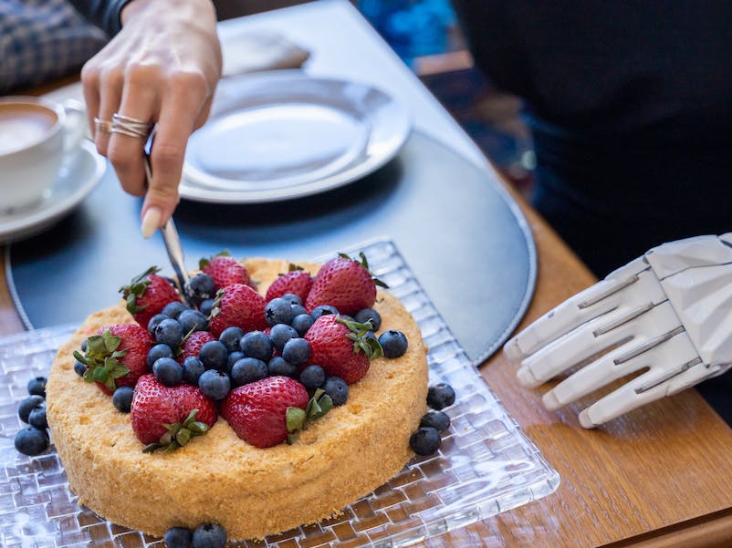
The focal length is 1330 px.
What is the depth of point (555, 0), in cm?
102.2
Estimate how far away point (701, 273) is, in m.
0.81
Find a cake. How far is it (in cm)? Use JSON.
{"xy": [233, 460], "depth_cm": 73.3}
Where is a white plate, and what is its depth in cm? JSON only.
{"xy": [290, 138], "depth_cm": 112.6}
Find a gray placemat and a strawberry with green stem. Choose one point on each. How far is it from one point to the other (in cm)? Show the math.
Gray placemat: at (313, 227), depth: about 102.4 cm
Strawberry with green stem: at (115, 356), depth: about 76.6 cm
Difference in the image plane: about 12.5 cm
Depth difference = 102.4 - 76.6 = 25.8 cm
Total distance = sqrt(difference in the image plane^2 + depth difference^2) = sqrt(12.5^2 + 25.8^2) = 28.7 cm
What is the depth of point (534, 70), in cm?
106.5
